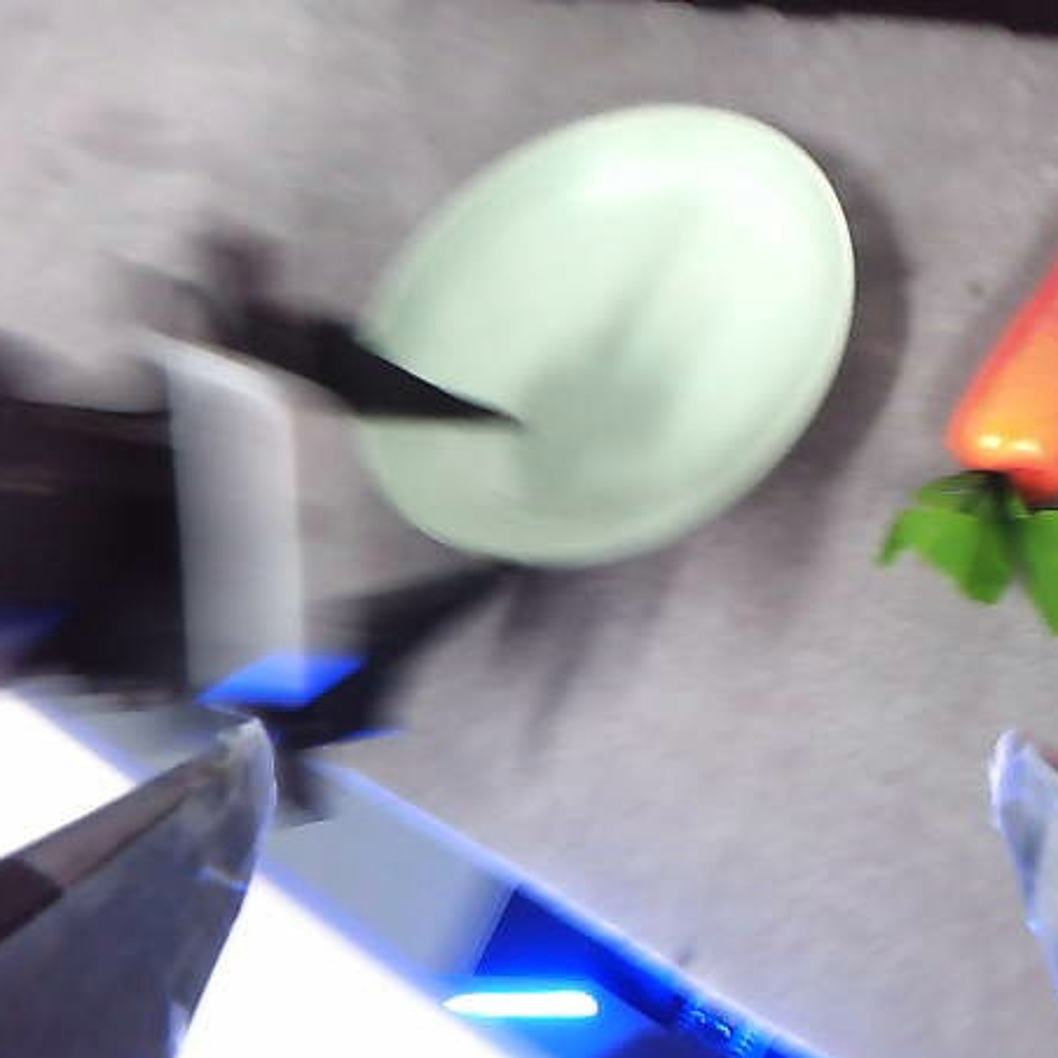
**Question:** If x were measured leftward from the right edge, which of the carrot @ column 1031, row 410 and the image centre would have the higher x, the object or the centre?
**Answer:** the centre

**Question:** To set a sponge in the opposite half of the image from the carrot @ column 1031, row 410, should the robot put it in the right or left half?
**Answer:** left

